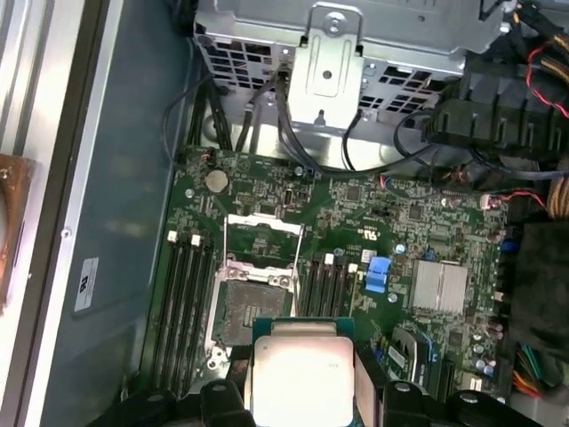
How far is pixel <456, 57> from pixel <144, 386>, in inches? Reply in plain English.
The real-world distance between pixel <456, 57> and pixel <144, 386> is approximately 14.1 inches.
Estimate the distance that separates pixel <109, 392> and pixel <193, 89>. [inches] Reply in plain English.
The distance from pixel <109, 392> to pixel <193, 89> is 10.0 inches.
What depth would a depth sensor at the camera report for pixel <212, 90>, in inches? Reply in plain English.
Pixel <212, 90> sits 12.9 inches from the camera.
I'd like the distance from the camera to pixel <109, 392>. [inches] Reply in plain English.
From the viewpoint of this photo, pixel <109, 392> is 10.5 inches away.
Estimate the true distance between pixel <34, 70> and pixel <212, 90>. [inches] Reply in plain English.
Between pixel <34, 70> and pixel <212, 90>, the distance is 7.2 inches.
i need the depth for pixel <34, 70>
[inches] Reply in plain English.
Seen from the camera, pixel <34, 70> lies at a depth of 13.6 inches.
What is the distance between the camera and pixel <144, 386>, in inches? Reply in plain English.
Along the camera's viewing axis, pixel <144, 386> is 12.0 inches out.
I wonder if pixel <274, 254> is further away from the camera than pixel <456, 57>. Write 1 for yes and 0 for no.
1
